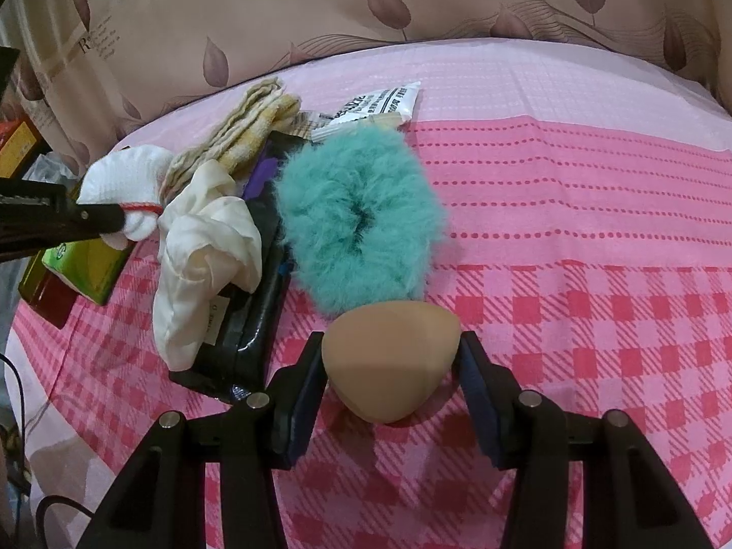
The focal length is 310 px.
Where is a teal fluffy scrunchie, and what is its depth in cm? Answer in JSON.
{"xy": [358, 225], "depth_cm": 13.0}
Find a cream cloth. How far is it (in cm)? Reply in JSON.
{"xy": [207, 255], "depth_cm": 10.1}
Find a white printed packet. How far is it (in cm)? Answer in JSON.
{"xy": [379, 106], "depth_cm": 21.3}
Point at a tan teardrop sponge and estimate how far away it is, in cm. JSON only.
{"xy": [389, 363], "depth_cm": 9.5}
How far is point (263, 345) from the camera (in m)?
0.132
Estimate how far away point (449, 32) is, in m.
0.320
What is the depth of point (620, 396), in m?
0.094
